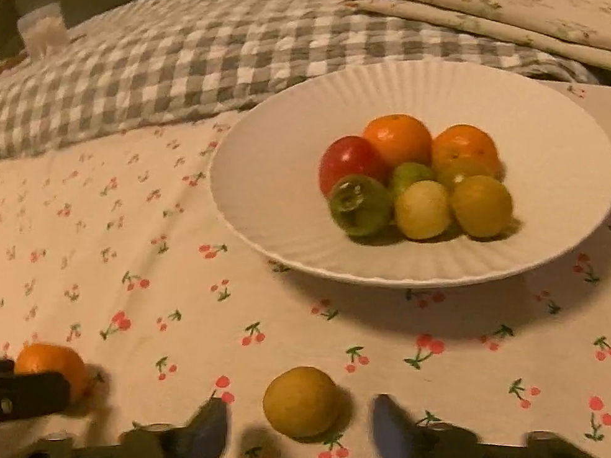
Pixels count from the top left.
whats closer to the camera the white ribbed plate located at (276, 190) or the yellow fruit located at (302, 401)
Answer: The yellow fruit.
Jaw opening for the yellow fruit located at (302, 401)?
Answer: About 2.8 cm.
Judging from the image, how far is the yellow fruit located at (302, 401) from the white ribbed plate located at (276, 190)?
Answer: About 12.7 cm.
